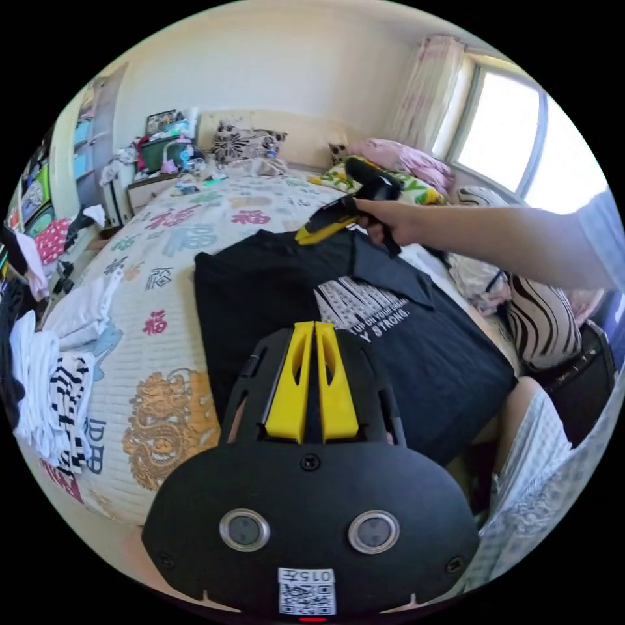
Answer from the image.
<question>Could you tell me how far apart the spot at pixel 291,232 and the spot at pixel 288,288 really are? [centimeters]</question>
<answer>24.2 cm</answer>
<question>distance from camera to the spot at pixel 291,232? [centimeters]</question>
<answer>48.7 cm</answer>
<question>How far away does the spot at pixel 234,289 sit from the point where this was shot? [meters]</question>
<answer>0.315 m</answer>
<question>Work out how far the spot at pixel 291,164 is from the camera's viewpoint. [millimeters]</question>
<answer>1419 mm</answer>
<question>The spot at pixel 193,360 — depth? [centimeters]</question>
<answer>22.6 cm</answer>
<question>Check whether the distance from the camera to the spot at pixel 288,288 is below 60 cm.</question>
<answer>yes</answer>
